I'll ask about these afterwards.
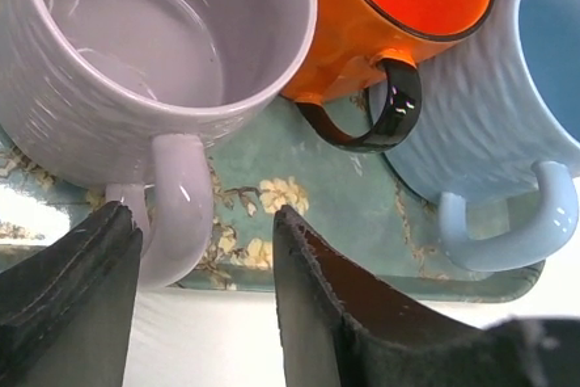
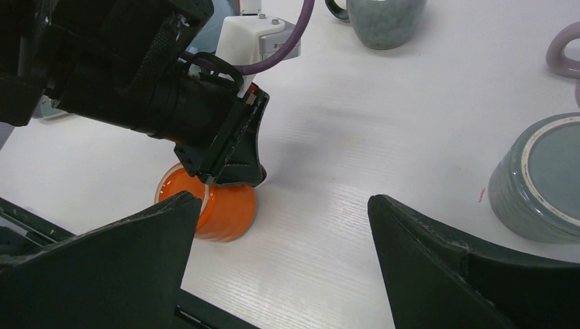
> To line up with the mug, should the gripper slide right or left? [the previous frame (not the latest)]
Left.
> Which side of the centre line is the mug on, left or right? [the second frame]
Right.
